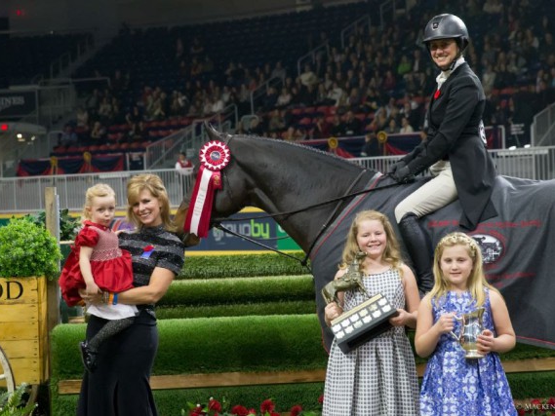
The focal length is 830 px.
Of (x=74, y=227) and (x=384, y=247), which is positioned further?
(x=74, y=227)

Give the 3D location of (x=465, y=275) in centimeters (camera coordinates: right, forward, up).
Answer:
(76, 330, -27)

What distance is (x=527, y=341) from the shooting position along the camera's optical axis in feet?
12.7

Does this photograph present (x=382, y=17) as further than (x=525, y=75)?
Yes

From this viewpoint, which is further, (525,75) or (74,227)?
(525,75)

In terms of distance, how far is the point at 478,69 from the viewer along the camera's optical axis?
18.5 meters

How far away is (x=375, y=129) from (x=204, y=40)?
8.64 m

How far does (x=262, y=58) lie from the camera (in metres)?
23.2

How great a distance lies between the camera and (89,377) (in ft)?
12.0

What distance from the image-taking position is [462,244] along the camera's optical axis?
3.30m

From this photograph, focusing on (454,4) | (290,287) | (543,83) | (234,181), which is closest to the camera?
(234,181)

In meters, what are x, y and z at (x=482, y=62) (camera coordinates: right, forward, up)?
(4.59, 18.45, 3.26)

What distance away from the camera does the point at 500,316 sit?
3283 mm

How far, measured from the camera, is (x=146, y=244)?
3.72 m

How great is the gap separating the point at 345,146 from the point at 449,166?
12363mm

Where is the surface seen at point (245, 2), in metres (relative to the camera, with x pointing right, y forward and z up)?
(-1.01, 25.81, 6.43)

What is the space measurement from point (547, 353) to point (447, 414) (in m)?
2.19

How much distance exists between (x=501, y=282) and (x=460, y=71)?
1065mm

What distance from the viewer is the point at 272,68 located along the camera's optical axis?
74.5 ft

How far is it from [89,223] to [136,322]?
487 millimetres

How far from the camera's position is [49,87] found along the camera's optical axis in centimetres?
2403

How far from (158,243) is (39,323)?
185 cm

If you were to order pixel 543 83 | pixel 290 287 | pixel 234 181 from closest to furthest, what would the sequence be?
pixel 234 181 < pixel 290 287 < pixel 543 83
